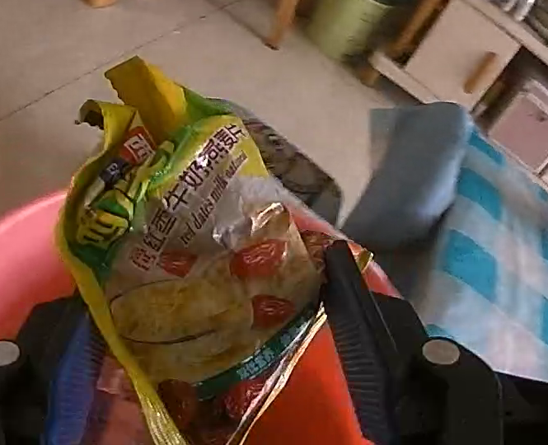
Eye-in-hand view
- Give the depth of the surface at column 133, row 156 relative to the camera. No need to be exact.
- 10 cm
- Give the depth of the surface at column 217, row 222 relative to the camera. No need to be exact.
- 10 cm
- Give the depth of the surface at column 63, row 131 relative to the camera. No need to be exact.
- 89 cm
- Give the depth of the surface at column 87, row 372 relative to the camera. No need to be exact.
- 9 cm
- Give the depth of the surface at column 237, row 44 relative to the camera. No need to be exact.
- 136 cm
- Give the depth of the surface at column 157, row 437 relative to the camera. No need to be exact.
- 10 cm
